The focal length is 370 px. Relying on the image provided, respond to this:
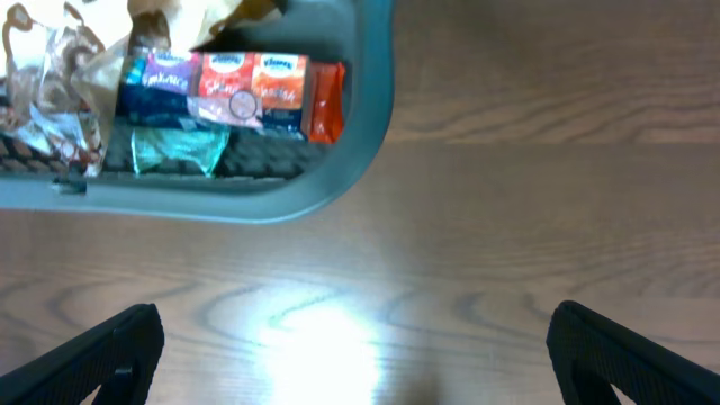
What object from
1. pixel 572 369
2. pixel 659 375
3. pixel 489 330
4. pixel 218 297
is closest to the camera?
pixel 659 375

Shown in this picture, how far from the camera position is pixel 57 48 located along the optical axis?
34.0cm

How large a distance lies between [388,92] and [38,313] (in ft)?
1.945

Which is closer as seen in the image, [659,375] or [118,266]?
[659,375]

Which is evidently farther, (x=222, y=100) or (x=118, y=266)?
(x=118, y=266)

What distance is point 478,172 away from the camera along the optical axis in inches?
17.49

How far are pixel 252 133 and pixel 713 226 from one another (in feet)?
1.796

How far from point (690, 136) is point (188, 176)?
0.588m

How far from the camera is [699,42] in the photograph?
1.385 ft

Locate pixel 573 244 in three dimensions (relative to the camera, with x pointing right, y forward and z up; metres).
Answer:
(0.257, 0.431, -0.052)

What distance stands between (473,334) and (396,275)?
11.6 cm

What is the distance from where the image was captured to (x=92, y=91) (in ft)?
1.169

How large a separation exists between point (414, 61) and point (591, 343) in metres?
0.430

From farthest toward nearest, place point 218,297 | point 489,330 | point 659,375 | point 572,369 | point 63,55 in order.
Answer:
point 218,297 → point 489,330 → point 63,55 → point 572,369 → point 659,375

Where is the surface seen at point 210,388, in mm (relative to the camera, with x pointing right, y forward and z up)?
(-190, 472, -245)

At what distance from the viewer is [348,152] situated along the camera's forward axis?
183mm

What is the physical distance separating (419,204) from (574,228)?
0.185 meters

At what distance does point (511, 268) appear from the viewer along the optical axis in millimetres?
438

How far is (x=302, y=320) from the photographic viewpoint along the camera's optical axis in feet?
1.514

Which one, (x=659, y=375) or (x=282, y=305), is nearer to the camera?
(x=659, y=375)

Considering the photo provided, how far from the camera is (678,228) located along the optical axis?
1.376ft

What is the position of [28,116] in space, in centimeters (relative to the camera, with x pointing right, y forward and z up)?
(-32.6, 36.0, 8.4)

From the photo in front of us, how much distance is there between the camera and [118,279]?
488 millimetres
